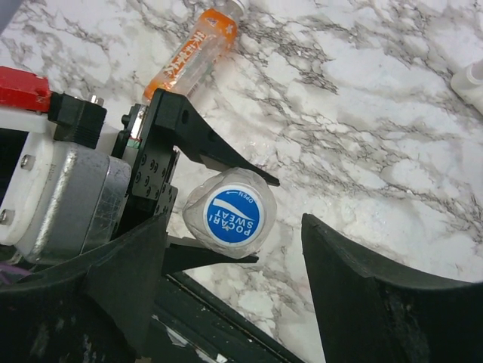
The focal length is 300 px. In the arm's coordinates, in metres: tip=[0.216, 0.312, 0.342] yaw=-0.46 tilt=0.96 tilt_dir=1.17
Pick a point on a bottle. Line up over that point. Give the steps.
Bottle: at (212, 37)
Going straight down, the gripper lands at: (232, 222)
Gap right in the image ≈ -0.059 m
Gap up in the image ≈ 0.260 m
Image right, in the arm's axes = (cos(yaw), sin(yaw)) = (cos(-0.46), sin(-0.46)) = (0.896, -0.444)
Image up, in the arm's axes = (-sin(yaw), cos(yaw)) = (0.444, 0.896)
Move = gap right × image right + gap up × image up = -0.059 × (0.896, -0.444) + 0.260 × (0.444, 0.896) = (0.063, 0.259) m
New position = tip + move = (0.216, 0.312) + (0.063, 0.259) = (0.279, 0.571) m
Length of the move = √(0.063² + 0.259²) = 0.267 m
Lined up already (within 0.02 m)? 0.267 ≥ 0.02, so no
